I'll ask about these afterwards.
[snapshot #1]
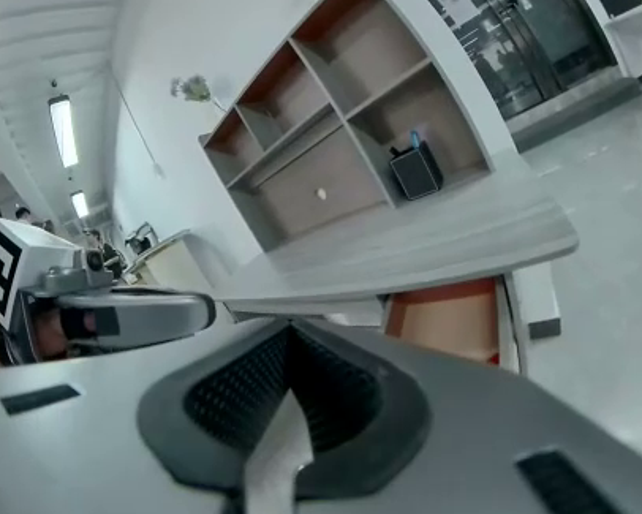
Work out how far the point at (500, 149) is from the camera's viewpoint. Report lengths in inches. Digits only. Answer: 18.2
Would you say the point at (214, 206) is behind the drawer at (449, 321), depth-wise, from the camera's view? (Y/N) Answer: Y.
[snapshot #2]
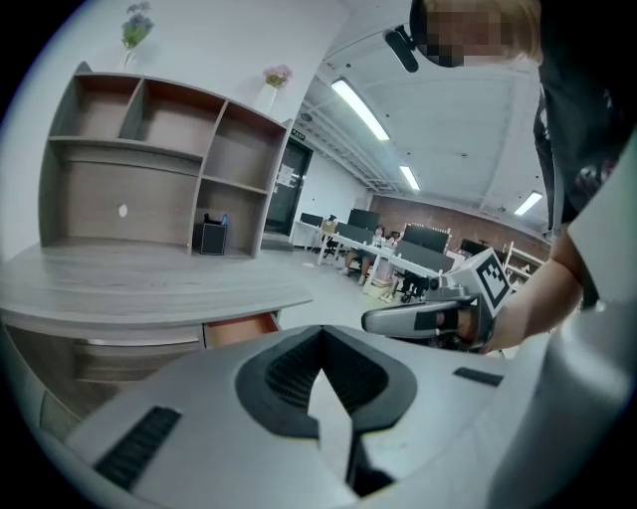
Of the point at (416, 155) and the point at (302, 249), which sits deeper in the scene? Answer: point at (302, 249)
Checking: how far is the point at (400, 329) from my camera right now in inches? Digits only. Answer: 5.1
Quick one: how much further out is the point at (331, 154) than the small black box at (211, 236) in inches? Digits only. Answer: 102.3
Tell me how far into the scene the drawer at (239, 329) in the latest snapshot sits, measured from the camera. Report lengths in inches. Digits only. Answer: 13.5
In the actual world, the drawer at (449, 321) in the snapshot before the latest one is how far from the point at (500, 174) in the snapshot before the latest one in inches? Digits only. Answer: 11.0
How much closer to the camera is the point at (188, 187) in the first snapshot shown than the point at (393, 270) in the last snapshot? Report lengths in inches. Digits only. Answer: 33.9
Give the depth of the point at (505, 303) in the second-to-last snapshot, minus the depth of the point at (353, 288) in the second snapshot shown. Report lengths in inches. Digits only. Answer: -78.0
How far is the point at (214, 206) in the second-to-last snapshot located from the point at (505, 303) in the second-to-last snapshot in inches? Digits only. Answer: 51.7
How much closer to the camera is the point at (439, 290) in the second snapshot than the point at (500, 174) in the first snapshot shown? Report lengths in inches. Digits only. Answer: 8.5
